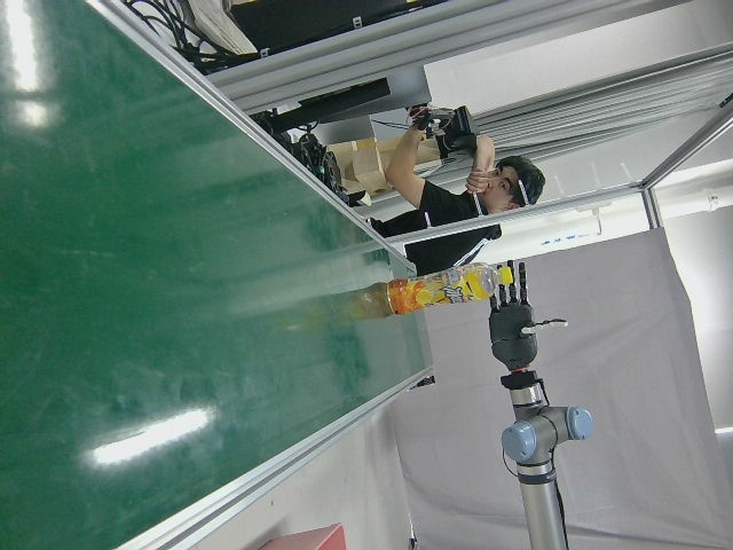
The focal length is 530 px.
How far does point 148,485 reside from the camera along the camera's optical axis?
0.755 feet

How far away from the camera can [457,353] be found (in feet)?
5.381

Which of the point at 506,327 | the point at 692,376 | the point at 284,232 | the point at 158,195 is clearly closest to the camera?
the point at 158,195

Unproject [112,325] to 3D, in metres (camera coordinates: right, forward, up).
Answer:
(-0.111, 0.229, -0.022)

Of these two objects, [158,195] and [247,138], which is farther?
[247,138]

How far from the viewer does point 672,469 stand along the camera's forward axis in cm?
148.4

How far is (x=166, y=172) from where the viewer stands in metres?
0.300

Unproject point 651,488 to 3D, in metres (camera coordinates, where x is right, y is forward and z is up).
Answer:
(0.800, 1.490, -0.605)

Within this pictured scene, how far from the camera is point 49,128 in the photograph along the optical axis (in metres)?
0.217

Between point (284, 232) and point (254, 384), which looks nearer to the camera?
point (254, 384)

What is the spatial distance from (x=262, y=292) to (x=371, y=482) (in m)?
1.023

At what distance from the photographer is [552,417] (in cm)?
118.6

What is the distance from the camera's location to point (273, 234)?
0.447 meters

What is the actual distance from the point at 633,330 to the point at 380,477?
0.841 meters

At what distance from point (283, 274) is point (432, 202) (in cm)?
149.1

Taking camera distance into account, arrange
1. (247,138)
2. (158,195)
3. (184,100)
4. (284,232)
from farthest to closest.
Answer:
1. (284,232)
2. (247,138)
3. (184,100)
4. (158,195)

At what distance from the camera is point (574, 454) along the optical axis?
1542mm

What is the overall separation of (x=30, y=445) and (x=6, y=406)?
1.6 cm

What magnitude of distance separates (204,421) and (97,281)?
0.328ft

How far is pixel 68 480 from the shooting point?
0.621 ft

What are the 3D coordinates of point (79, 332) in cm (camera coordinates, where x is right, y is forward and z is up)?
(-11.4, 20.9, -2.3)
